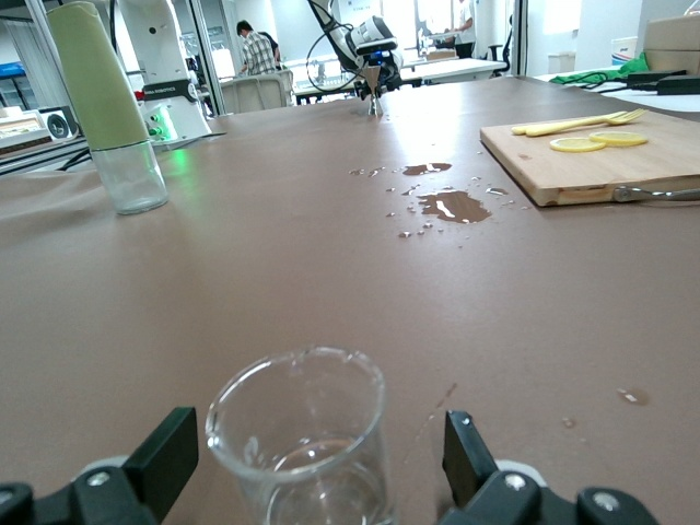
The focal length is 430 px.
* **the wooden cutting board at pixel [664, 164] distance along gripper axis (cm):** 23.2
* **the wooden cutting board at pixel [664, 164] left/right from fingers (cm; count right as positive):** 29.8
